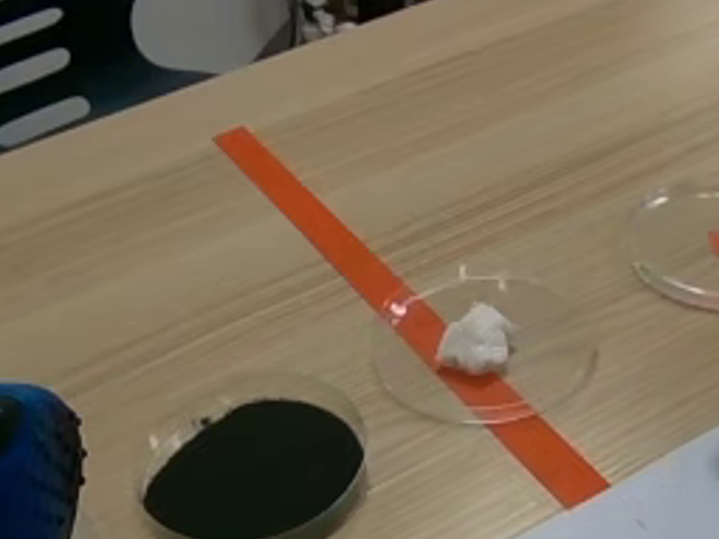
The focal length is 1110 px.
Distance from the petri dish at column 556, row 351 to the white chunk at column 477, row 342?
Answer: About 3.5 centimeters.
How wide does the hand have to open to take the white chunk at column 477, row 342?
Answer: I'd put it at 2.7 centimeters.
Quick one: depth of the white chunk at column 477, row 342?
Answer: Close to 44.2 centimeters.
